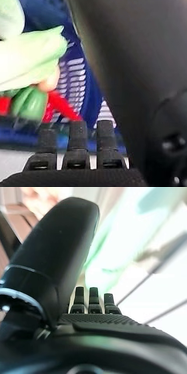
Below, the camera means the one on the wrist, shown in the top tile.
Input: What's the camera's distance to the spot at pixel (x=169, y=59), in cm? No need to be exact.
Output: 6 centimeters
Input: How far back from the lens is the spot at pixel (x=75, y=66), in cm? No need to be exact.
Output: 57 centimeters
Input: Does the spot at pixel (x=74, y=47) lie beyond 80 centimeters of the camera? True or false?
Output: False
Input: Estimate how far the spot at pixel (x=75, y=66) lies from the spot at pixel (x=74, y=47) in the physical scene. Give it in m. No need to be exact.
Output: 0.05 meters
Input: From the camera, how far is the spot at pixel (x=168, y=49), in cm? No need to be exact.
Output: 6 centimeters
